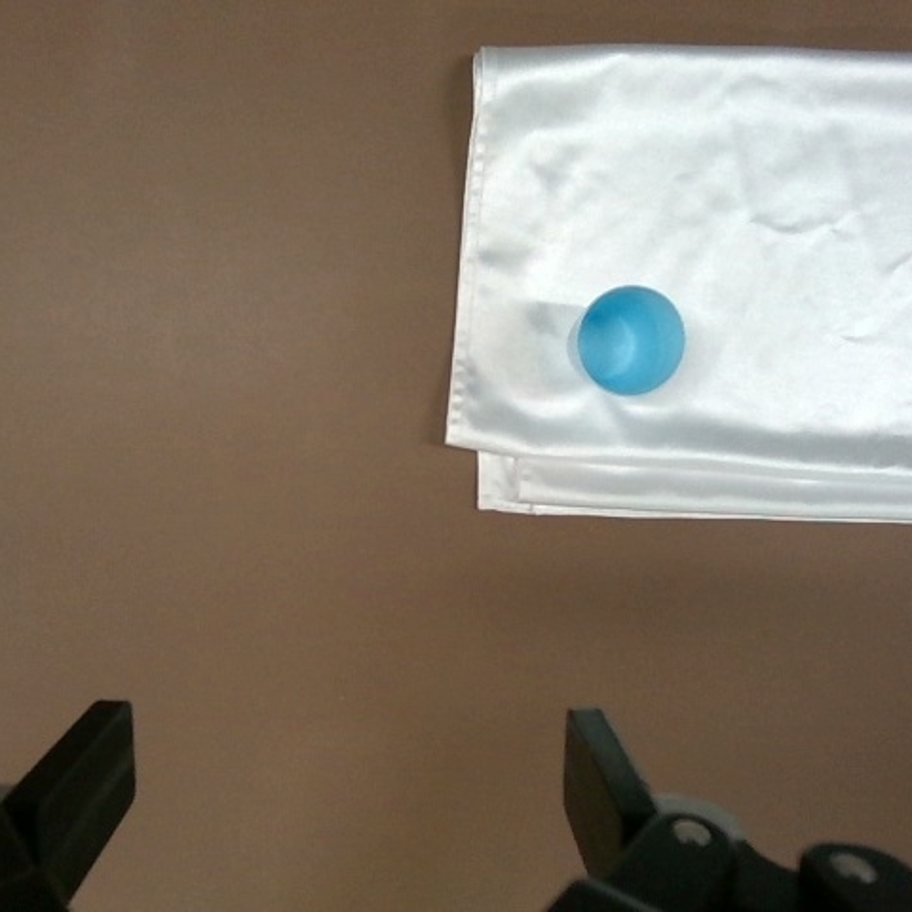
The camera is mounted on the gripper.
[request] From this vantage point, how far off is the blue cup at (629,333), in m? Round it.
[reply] Approximately 0.51 m.
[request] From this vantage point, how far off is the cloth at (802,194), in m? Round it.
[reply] Approximately 0.57 m.
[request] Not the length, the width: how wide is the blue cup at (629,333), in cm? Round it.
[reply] I'd estimate 7 cm.
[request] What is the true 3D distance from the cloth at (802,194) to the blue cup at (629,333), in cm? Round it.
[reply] I'd say 20 cm.
